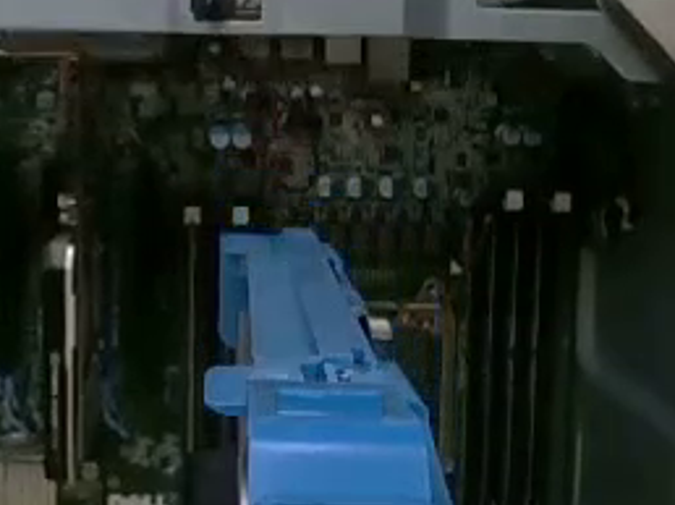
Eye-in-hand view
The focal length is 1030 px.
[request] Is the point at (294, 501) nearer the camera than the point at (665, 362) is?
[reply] Yep
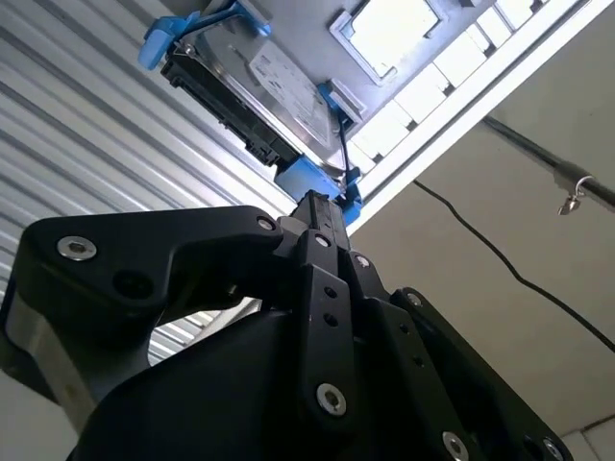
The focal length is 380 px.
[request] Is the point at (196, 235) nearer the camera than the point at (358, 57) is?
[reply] Yep
